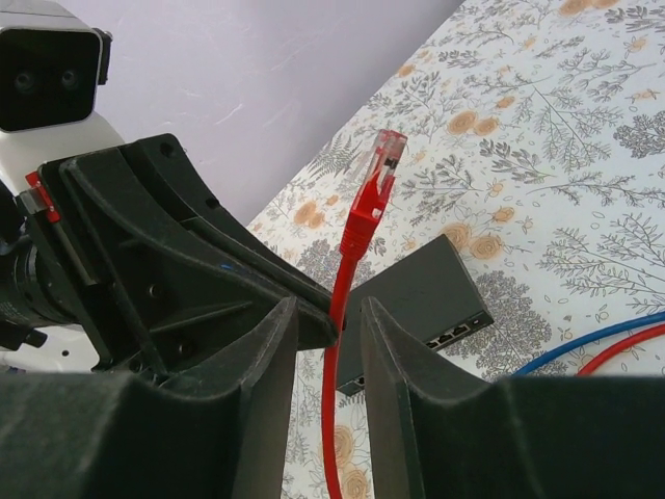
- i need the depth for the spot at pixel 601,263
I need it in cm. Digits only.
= 32.1
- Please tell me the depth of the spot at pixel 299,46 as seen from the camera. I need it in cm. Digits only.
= 68.3
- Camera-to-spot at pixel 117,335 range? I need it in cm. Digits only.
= 17.9
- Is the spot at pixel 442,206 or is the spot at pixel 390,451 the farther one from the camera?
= spot at pixel 442,206
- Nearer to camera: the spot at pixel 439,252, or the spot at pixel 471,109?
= spot at pixel 439,252
